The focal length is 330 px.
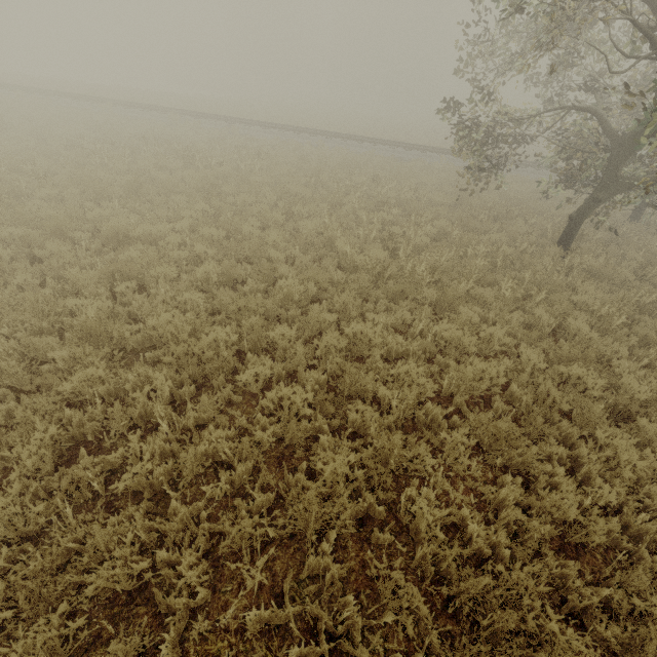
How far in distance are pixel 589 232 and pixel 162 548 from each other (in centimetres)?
1508

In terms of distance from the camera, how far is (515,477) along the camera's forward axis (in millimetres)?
4305

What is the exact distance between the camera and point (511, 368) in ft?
18.8

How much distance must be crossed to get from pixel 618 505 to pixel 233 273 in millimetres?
7420

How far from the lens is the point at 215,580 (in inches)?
128

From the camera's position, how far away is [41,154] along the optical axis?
1255cm

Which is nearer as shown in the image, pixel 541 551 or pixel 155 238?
pixel 541 551

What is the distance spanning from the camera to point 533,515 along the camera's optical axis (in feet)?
12.8

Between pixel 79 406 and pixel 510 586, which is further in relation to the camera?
pixel 79 406

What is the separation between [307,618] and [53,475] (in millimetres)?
3253

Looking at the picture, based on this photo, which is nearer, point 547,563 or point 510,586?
point 510,586

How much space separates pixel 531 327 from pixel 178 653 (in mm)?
7929

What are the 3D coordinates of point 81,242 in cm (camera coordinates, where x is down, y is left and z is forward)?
(-196, 563, 750)

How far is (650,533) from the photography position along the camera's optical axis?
3.76 metres

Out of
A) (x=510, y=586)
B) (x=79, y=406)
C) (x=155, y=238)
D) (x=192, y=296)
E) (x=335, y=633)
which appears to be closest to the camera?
(x=335, y=633)

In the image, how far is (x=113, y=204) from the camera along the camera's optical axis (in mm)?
9805

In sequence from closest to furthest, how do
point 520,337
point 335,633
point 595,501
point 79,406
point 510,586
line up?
point 335,633, point 510,586, point 595,501, point 79,406, point 520,337

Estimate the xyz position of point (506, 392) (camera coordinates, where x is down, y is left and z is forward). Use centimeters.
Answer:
(110, -304, 561)
